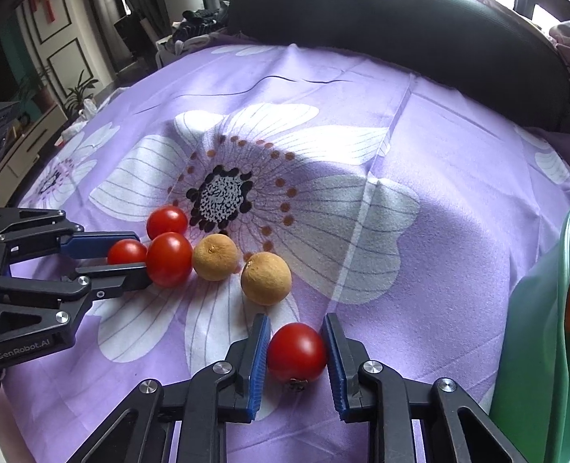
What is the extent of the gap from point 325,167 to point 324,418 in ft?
0.44

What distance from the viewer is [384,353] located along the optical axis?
94 millimetres

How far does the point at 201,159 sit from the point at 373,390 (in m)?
0.17

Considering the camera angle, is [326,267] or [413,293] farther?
[326,267]

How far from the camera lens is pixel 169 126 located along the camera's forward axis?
0.19 m

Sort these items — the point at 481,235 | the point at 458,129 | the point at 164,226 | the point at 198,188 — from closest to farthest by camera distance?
the point at 481,235 → the point at 164,226 → the point at 198,188 → the point at 458,129

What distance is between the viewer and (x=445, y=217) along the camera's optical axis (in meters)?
0.11

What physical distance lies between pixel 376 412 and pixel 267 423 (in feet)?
0.20

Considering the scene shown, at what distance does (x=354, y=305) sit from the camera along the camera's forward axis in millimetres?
115

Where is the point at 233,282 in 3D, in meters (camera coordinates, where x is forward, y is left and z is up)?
(0.139, 0.029, -0.029)

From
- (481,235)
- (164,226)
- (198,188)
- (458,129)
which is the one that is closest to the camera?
(481,235)

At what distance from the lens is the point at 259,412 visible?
94 mm

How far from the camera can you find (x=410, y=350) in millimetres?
91

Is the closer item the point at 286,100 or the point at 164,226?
the point at 164,226

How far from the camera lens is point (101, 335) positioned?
118 millimetres

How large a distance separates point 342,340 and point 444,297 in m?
0.06

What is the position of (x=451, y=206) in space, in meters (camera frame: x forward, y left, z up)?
(0.116, -0.092, 0.016)

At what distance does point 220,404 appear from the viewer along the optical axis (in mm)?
60

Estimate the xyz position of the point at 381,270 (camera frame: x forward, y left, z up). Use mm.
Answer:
(117, -48, -19)

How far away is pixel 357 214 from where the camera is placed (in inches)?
5.02

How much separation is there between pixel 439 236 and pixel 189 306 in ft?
0.47

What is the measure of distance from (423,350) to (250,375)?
0.245ft

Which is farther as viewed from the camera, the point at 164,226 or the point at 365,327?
the point at 164,226
